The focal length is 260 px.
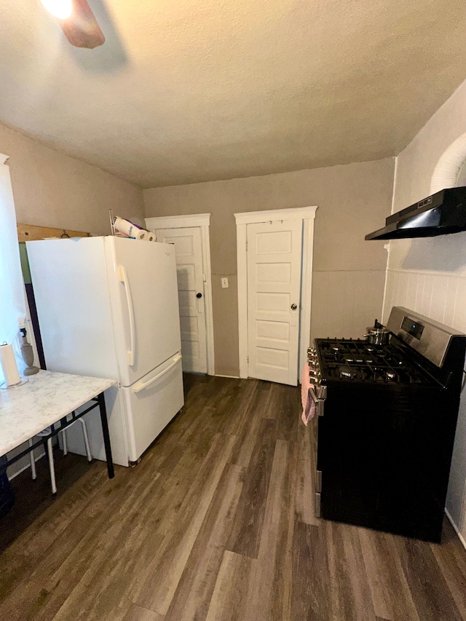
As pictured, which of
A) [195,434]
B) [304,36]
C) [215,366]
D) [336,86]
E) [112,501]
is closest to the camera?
[304,36]

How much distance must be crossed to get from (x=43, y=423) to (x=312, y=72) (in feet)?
7.21

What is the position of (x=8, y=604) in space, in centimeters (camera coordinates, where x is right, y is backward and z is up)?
(-100, -117, -131)

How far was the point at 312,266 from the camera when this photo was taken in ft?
9.31

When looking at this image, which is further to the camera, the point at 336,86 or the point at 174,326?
the point at 174,326

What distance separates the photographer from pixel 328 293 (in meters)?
2.85

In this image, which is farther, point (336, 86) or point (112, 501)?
point (112, 501)

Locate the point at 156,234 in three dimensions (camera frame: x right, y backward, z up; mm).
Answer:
(-970, -3357, 975)

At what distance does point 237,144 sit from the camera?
2.07 meters

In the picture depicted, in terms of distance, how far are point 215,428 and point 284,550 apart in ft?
3.67

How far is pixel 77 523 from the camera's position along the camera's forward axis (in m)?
1.54

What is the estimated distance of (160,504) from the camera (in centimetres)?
166

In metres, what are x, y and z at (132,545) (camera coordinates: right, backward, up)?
(-0.54, -1.41, -1.26)

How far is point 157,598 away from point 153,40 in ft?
7.95

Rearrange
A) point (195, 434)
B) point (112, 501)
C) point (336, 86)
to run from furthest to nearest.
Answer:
point (195, 434)
point (112, 501)
point (336, 86)

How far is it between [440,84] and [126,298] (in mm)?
2168

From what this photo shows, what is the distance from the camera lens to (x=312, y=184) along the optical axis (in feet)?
8.93

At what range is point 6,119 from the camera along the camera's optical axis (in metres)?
1.66

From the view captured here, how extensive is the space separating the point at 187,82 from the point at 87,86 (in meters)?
0.52

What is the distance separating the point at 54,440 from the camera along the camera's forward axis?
2154mm

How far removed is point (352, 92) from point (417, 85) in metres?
0.33

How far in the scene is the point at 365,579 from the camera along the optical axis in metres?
1.25

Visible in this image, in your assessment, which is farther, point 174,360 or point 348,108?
point 174,360
